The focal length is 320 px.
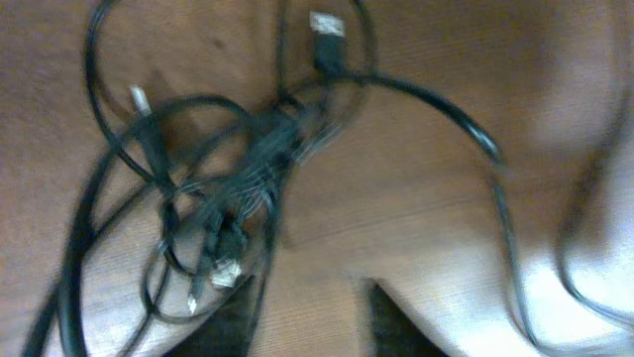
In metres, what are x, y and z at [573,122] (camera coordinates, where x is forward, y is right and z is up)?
(0.174, 0.140, 0.031)

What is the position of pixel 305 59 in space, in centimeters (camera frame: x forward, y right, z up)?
(15.9, -0.6, 5.9)

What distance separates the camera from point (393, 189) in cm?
17.3

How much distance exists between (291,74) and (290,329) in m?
0.14

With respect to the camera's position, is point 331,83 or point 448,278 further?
point 448,278

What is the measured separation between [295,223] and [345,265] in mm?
37

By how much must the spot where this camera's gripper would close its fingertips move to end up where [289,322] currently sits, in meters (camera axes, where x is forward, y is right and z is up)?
(0.087, -0.015, -0.048)

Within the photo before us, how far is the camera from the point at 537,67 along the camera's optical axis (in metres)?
0.17

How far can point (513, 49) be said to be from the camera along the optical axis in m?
0.17

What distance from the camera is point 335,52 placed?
0.517ft

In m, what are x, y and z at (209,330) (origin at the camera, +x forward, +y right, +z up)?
(0.062, -0.021, -0.029)

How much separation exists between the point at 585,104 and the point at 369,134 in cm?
12.1

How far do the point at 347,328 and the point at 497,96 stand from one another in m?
0.15

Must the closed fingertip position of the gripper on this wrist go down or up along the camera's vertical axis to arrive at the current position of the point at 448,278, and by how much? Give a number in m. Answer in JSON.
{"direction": "down", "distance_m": 0.023}

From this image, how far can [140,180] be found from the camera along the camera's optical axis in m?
0.16

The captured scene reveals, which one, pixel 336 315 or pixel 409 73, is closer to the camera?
pixel 409 73

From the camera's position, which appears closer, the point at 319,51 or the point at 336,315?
the point at 319,51

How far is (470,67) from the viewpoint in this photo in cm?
16.5

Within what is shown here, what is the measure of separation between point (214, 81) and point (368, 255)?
0.398 feet

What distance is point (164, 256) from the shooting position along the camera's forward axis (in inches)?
6.68

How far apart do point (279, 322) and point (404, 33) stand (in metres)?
0.17

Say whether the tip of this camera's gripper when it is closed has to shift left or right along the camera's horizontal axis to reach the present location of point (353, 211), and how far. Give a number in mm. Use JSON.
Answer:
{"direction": "right", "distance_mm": 20}

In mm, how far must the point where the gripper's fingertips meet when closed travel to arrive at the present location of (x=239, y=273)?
89

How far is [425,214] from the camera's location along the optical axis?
0.580 feet

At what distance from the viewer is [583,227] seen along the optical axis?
186 mm
